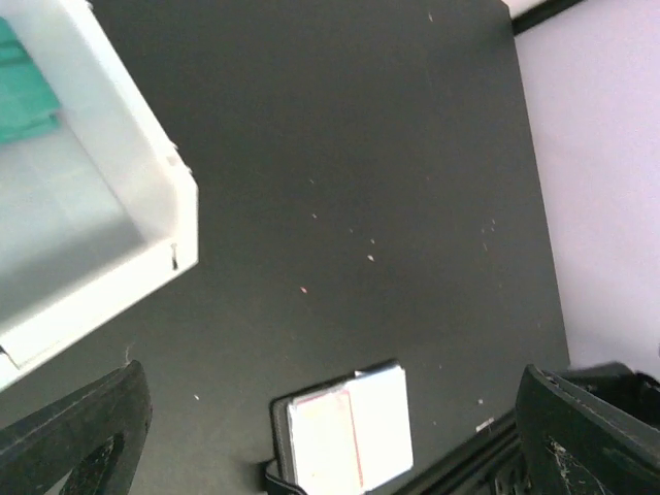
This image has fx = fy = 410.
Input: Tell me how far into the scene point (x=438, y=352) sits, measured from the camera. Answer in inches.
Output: About 18.2 inches.
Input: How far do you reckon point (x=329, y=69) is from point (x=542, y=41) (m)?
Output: That's roughly 0.633 meters.
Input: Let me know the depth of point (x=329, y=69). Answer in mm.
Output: 410 millimeters from the camera.
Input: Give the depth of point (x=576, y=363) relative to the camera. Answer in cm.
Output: Its depth is about 79.0 centimeters.
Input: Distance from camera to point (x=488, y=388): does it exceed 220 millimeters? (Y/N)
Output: Y.
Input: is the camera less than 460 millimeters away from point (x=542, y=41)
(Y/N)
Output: N.
